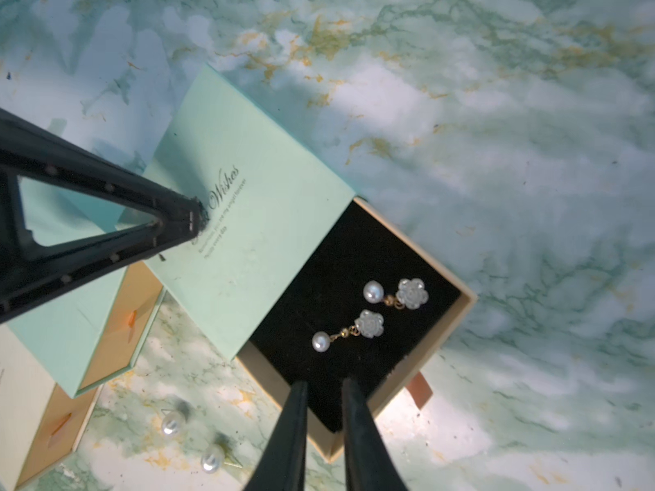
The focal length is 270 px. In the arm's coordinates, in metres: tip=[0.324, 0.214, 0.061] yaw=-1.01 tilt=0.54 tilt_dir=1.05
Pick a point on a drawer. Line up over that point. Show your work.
Drawer: at (444, 323)
Going straight down, the gripper lands at: (336, 361)
Error right in the image ≈ 0.043 m
Error up in the image ≈ 0.023 m
Image right, in the arm's axes = (cos(yaw), sin(yaw)) = (cos(-1.01), sin(-1.01)) = (0.532, -0.847)
Image up, in the arm's axes = (-sin(yaw), cos(yaw)) = (0.847, 0.532)
Move = error right · image right + error up · image up = 0.043 · (0.532, -0.847) + 0.023 · (0.847, 0.532) = (0.042, -0.024) m
New position = tip + move = (0.324, 0.214) + (0.042, -0.024) = (0.366, 0.190) m
Distance to move = √(0.042² + (-0.024)²) = 0.048 m
Lined up before the move (within 0.02 m)? 0.048 ≥ 0.02, so no
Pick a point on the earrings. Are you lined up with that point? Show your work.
Earrings: at (370, 324)
Going straight down, the gripper lands at: (336, 361)
Error right in the image ≈ 0.015 m
Error up in the image ≈ 0.019 m
Image right, in the arm's axes = (cos(yaw), sin(yaw)) = (cos(-1.01), sin(-1.01)) = (0.532, -0.847)
Image up, in the arm's axes = (-sin(yaw), cos(yaw)) = (0.847, 0.532)
Move = error right · image right + error up · image up = 0.015 · (0.532, -0.847) + 0.019 · (0.847, 0.532) = (0.024, -0.003) m
New position = tip + move = (0.324, 0.214) + (0.024, -0.003) = (0.348, 0.211) m
Distance to move = √(0.024² + (-0.003)²) = 0.024 m
Lined up (within 0.02 m)? 0.024 ≥ 0.02, so no
